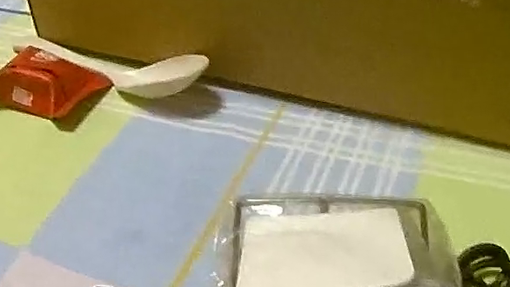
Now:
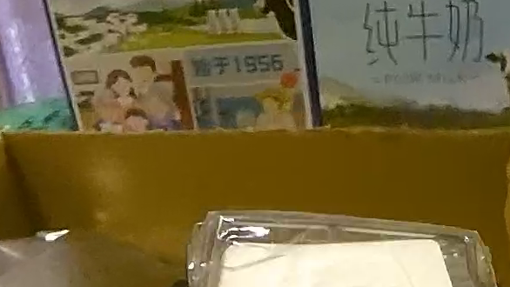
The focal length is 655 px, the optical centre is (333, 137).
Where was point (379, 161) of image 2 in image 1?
out of view
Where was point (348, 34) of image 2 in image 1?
out of view
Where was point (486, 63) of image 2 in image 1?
out of view
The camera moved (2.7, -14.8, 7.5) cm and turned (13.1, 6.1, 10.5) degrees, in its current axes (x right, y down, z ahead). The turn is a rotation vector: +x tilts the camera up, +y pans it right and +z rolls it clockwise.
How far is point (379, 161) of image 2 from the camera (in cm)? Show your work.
In image 1: out of view, so can't triangulate
Depth by eye ≈ 35.6 cm
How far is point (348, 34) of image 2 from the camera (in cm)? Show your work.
In image 1: out of view, so can't triangulate
Depth by eye ≈ 49.7 cm
